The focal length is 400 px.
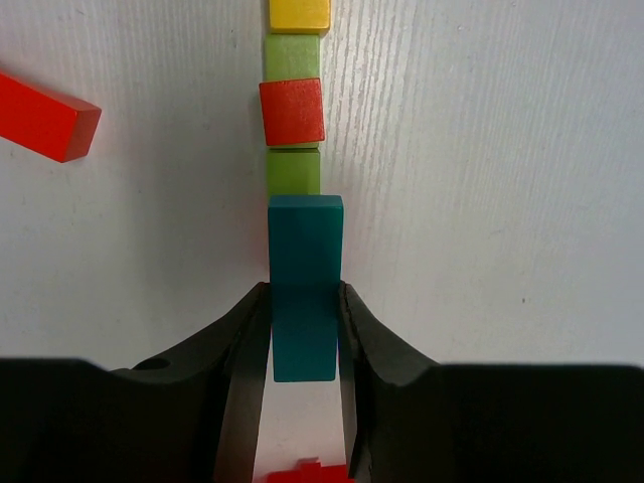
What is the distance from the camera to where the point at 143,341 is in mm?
235

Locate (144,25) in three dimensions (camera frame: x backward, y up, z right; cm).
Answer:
(-17.8, 10.1, -8.1)

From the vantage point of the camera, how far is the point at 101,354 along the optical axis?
236mm

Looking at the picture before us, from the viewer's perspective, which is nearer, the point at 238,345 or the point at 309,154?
the point at 238,345

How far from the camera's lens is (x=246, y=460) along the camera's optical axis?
95mm

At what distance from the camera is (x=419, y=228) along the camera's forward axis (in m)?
0.224

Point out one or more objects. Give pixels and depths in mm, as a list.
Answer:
- teal bar [304,262]: 137 mm

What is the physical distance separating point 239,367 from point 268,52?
0.144 metres

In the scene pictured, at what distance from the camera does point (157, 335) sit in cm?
23.5

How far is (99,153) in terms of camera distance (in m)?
0.195

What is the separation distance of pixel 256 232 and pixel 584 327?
0.222 meters

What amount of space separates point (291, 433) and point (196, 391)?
0.783 ft

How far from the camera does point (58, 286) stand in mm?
218

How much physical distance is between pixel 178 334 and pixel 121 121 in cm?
12.3

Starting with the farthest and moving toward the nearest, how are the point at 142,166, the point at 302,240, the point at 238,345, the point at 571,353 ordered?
the point at 571,353
the point at 142,166
the point at 302,240
the point at 238,345

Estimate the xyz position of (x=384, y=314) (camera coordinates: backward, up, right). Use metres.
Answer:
(-0.242, -0.041, 0.038)

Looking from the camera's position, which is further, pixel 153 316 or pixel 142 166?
pixel 153 316

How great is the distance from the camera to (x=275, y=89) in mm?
158
